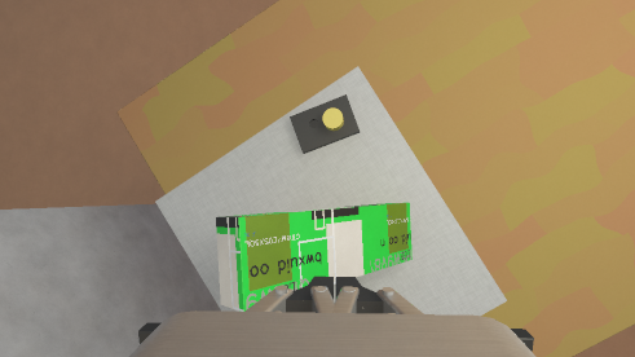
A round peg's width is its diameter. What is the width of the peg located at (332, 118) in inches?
1.1 inches

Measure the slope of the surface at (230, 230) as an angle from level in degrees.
39 deg

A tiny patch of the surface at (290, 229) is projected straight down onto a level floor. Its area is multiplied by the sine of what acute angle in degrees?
39 deg

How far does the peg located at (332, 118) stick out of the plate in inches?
0.7 inches

